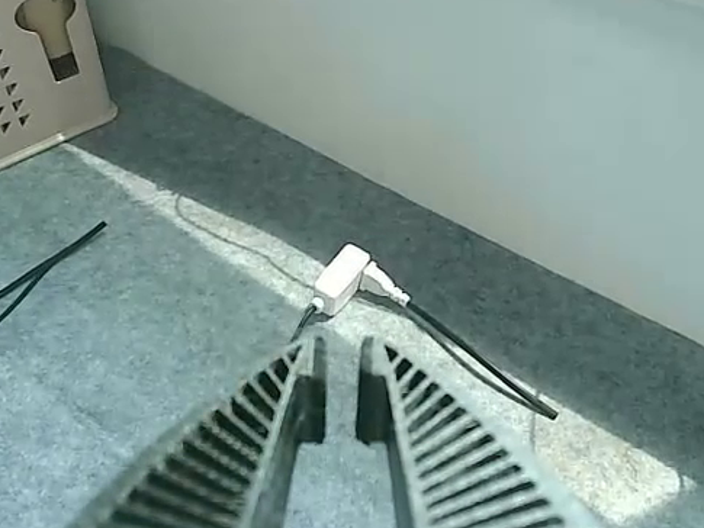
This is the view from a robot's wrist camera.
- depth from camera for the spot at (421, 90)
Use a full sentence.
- The camera's distance to the spot at (421, 90) comes out to 0.477m.
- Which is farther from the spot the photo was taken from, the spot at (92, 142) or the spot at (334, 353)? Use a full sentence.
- Of the spot at (92, 142) and the spot at (334, 353), the one farther from the camera is the spot at (92, 142).
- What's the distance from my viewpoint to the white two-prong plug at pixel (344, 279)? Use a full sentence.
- The camera sees the white two-prong plug at pixel (344, 279) at a depth of 0.464m.
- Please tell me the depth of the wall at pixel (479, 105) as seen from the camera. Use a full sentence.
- From the viewpoint of this photo, the wall at pixel (479, 105) is 0.453m away.
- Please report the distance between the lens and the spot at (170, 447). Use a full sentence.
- The z-distance from the camera to the spot at (170, 447) is 0.096m.
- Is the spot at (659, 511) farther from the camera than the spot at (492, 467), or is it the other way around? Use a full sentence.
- Of the spot at (659, 511) and the spot at (492, 467), the one with the larger depth is the spot at (659, 511).
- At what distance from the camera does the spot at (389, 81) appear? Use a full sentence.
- The estimated depth of the spot at (389, 81) from the camera is 0.491m.
